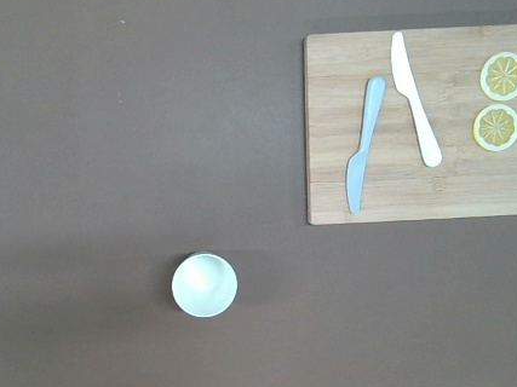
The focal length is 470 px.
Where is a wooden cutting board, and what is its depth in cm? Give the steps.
Pixel: (515, 180)
Endpoints: (434, 29), (443, 217)
Apparent size = sqrt((443 - 434)^2 + (217 - 29)^2) = 188 px
Physical size: about 23.6 cm
Distance from the camera = focal length * physical size / apparent size = 470 * 23.6 / 188 = 59.0 cm
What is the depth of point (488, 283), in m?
0.634
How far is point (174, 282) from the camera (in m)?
0.555
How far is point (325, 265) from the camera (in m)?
0.631
